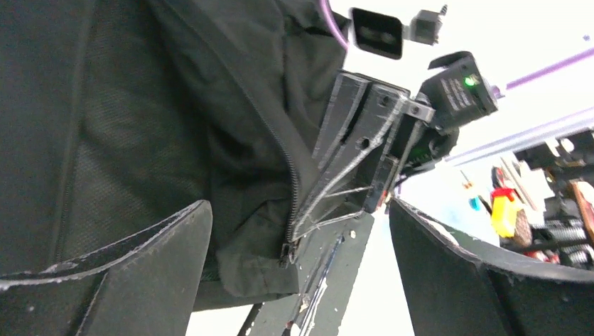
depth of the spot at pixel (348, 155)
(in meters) 0.212 m.
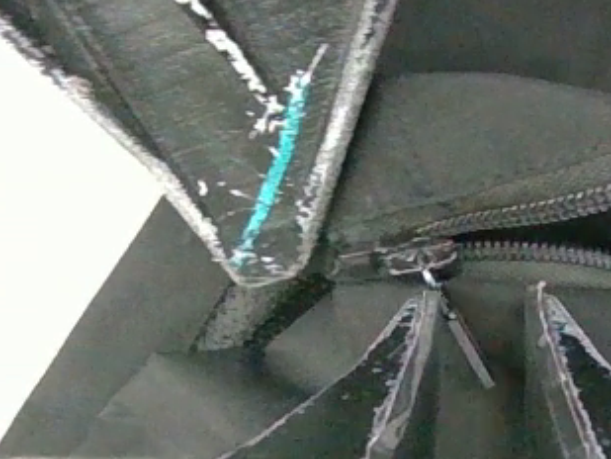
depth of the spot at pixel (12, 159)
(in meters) 0.227 m.
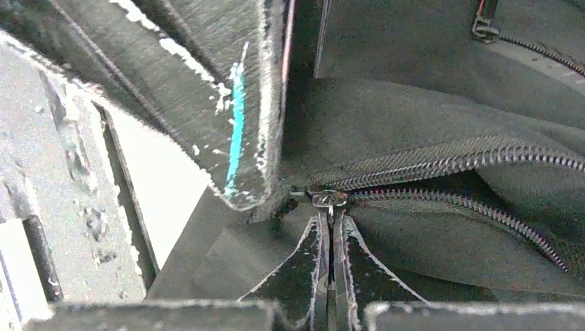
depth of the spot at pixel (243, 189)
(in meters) 0.112 m.
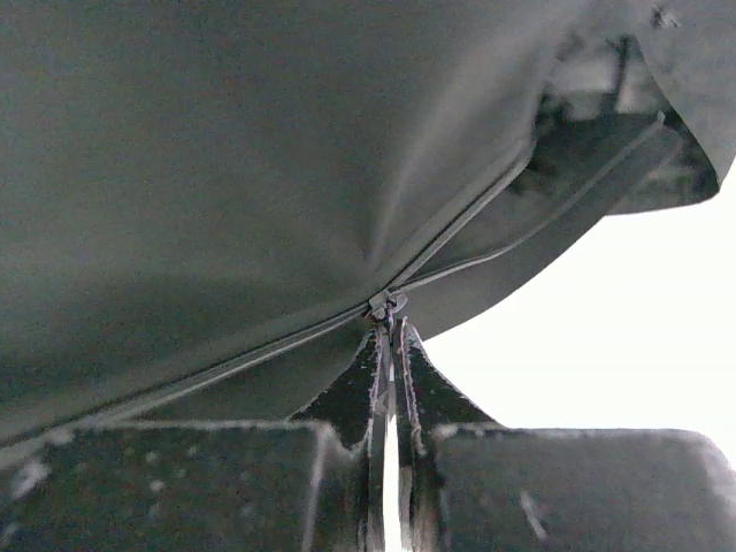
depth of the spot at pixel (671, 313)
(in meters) 0.440 m.
